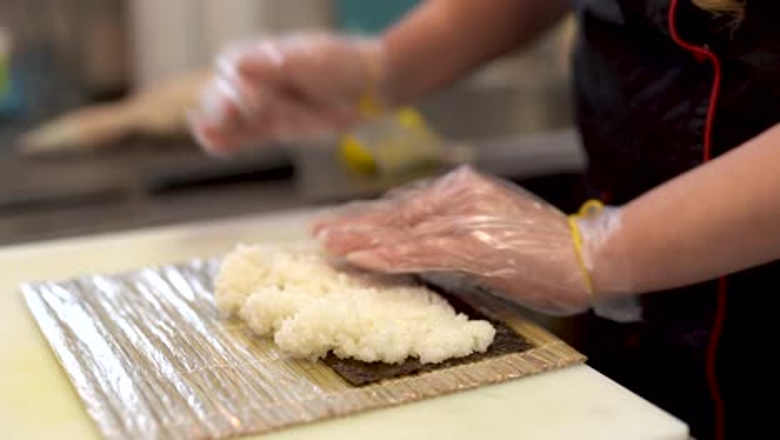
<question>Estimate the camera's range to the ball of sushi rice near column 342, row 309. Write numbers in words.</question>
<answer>nine hundred fifty-three millimetres</answer>
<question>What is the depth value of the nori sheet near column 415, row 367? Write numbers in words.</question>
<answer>nine hundred forty-three millimetres</answer>
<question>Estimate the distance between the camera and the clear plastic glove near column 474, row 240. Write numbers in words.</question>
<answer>one thousand twenty-four millimetres</answer>
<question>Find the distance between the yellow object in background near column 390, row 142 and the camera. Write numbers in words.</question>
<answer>one thousand five hundred seventy millimetres</answer>
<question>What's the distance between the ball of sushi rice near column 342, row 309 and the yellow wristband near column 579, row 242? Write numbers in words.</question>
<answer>one hundred sixty-four millimetres</answer>
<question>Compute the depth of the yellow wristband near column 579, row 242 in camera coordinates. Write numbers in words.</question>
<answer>one thousand eighteen millimetres</answer>
